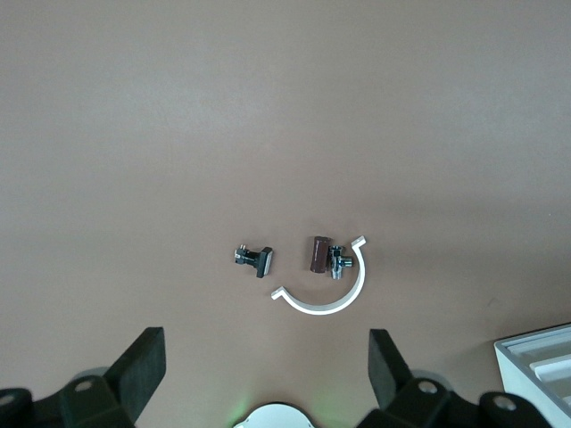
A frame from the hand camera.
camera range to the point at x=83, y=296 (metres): 0.68
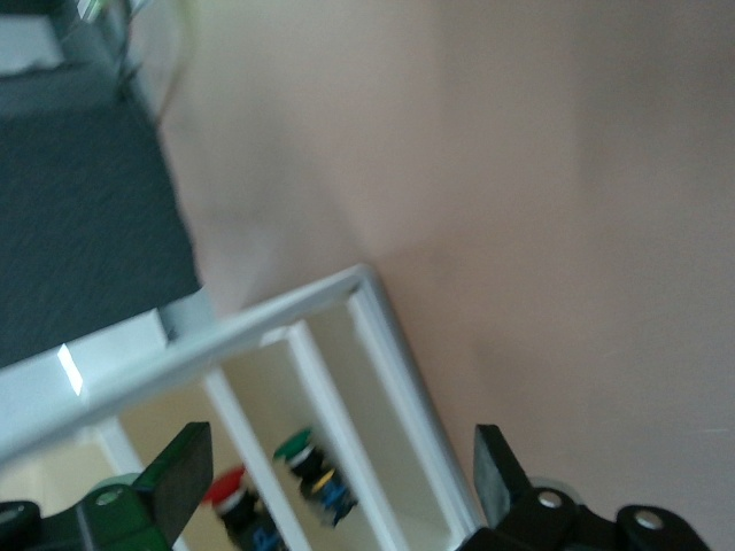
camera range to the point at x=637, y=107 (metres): 0.20
